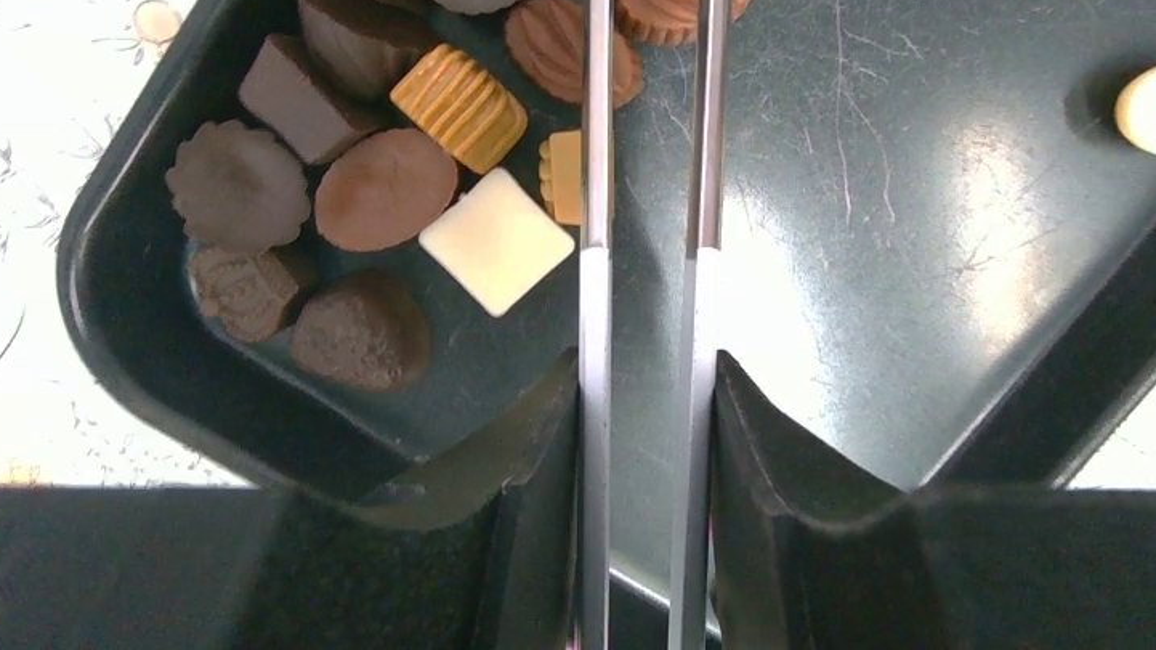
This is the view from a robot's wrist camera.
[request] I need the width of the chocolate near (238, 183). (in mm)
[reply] 29
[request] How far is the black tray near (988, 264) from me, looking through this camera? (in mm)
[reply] 195
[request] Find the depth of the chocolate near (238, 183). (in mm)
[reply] 155
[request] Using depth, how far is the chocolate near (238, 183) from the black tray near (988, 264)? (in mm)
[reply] 194
